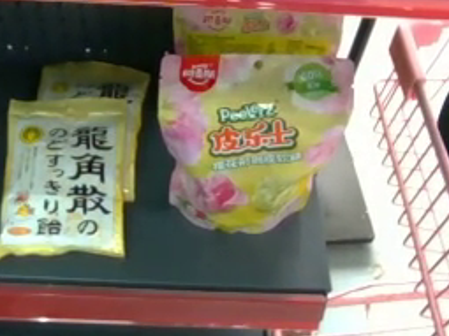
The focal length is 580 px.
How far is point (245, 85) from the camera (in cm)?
51.0
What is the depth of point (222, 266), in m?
0.60
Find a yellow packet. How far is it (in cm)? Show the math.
Location: (60, 208)
Edges: (5, 178), (119, 180)
Size in pixels = sqrt((119 - 5)**2 + (180 - 178)**2) = 114 px
True size ~ 12.2 cm
Depth = focal length * true size / size in pixels = 580 * 12.2 / 114 = 62.1 cm
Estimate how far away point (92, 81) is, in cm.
70.0
